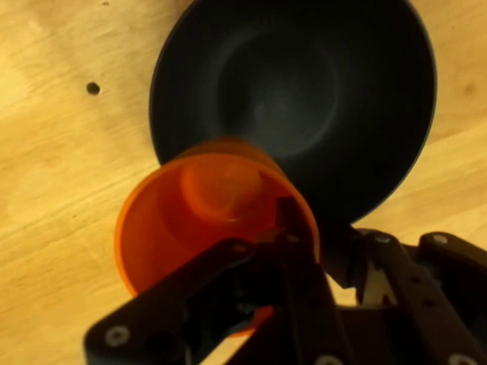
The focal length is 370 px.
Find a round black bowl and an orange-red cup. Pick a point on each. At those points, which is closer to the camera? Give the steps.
Round black bowl: at (301, 75), depth: about 27.4 cm
Orange-red cup: at (202, 202), depth: about 21.3 cm
Depths: 21.3 < 27.4
Closer to the camera: orange-red cup
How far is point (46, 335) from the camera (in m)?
0.368
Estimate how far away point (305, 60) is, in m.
0.269
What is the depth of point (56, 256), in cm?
33.0
